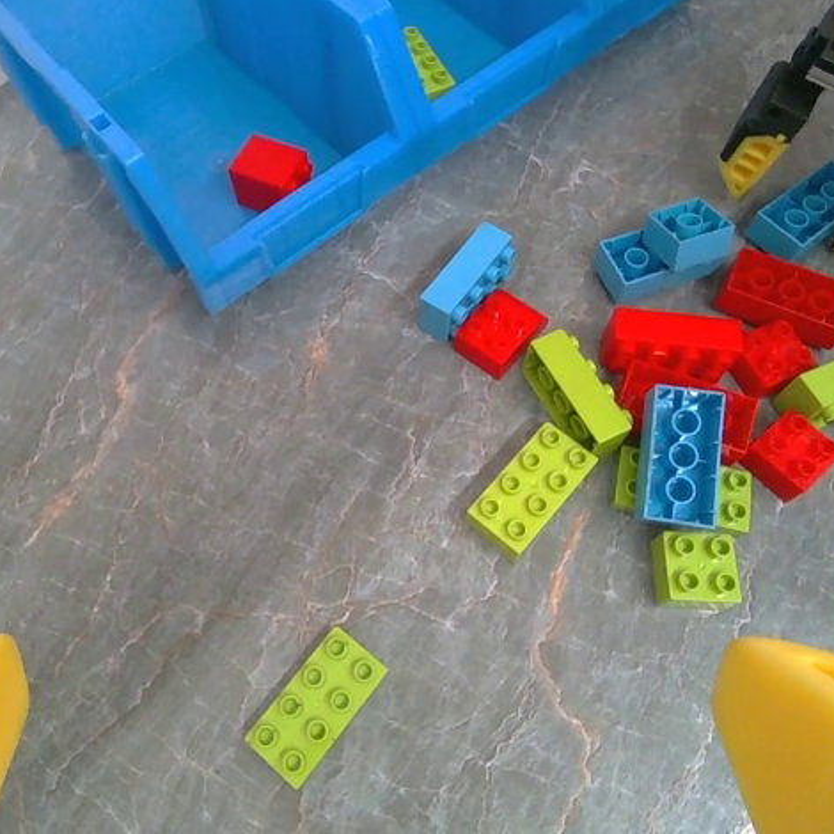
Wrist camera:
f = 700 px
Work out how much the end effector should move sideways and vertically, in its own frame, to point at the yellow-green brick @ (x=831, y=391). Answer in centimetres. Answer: 22.5 centimetres right, 6.6 centimetres down.
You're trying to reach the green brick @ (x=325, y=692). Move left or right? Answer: Left.
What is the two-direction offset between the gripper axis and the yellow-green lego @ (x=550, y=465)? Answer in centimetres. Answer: 9.0 centimetres right, 10.2 centimetres down.
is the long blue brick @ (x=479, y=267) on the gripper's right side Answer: Yes.
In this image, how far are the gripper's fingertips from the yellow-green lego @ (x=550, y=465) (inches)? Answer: 10.5 inches.
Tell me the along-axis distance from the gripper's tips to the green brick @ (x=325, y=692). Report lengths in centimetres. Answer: 15.7 centimetres.
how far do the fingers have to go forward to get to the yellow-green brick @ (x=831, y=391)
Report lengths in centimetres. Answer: 24.1 centimetres.
